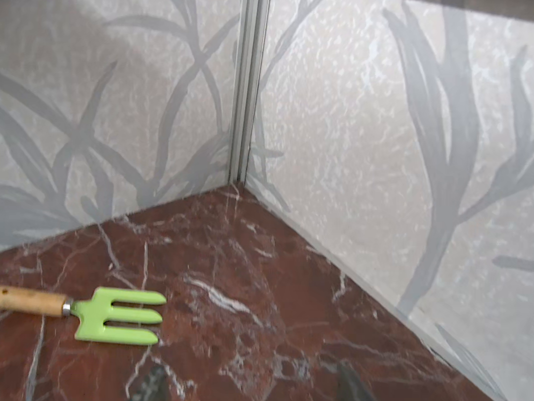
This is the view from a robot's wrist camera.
Along the gripper's forward direction, how far do the fingertips have left to the green garden fork?
Answer: Around 231mm
Find the left/right offset of the green garden fork relative to the tips of the gripper.
Answer: Left by 184mm
